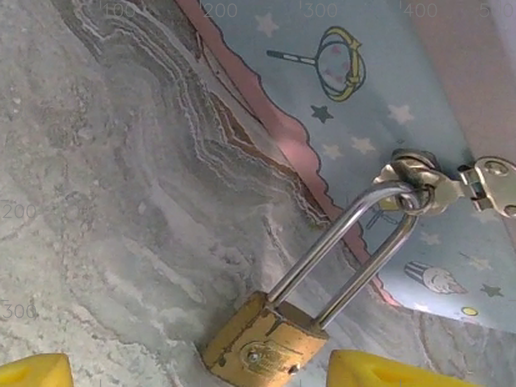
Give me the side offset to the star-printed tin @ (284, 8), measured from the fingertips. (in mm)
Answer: Right: 20 millimetres
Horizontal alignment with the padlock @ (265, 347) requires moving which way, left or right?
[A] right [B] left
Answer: [A] right
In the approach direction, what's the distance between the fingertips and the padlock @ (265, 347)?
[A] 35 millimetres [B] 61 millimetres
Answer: [A] 35 millimetres
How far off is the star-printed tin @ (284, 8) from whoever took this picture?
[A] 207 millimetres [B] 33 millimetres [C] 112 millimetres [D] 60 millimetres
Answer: [C] 112 millimetres
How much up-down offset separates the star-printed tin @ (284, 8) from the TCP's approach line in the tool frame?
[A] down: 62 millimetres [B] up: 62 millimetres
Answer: [B] up: 62 millimetres
